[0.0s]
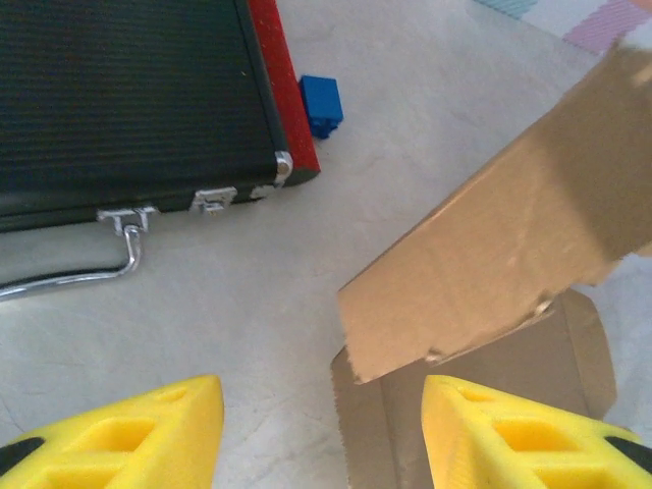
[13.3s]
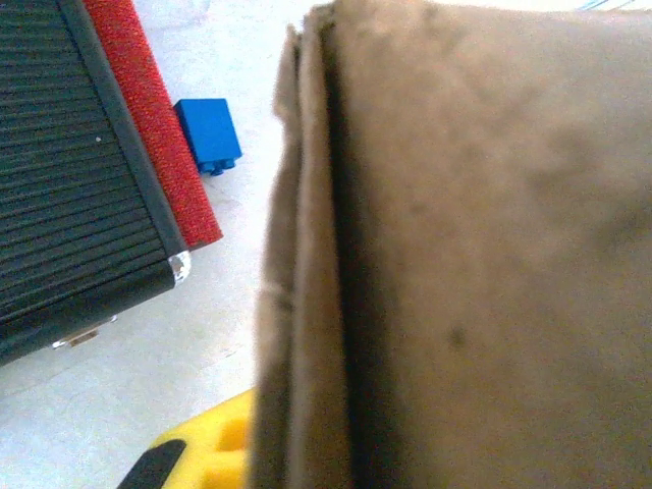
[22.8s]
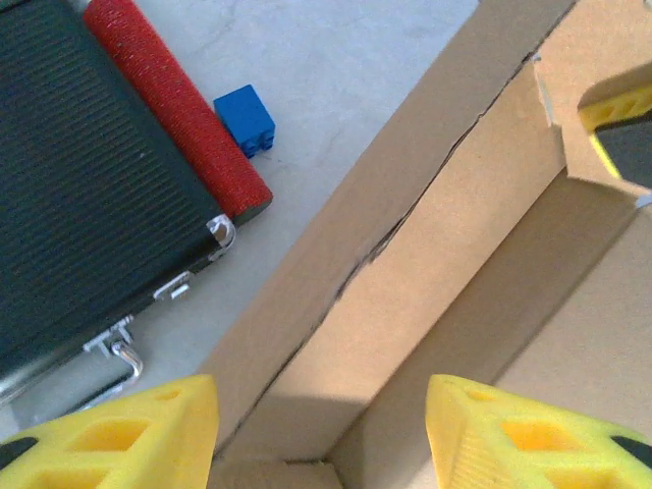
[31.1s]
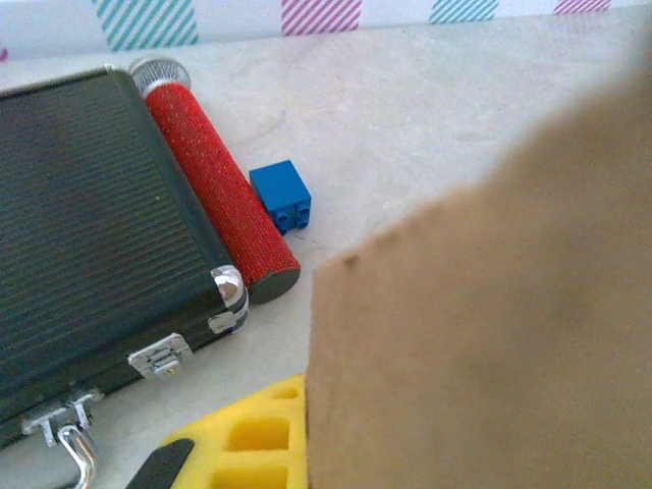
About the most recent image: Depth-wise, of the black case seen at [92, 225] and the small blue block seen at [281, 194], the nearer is the black case.
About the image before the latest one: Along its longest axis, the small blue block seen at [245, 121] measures 2in.
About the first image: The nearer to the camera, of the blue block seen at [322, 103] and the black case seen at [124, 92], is the black case.
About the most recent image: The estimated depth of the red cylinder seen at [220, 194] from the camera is 10in.
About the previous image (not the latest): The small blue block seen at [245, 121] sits 12in from the camera.
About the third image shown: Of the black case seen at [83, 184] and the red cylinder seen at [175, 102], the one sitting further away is the red cylinder.
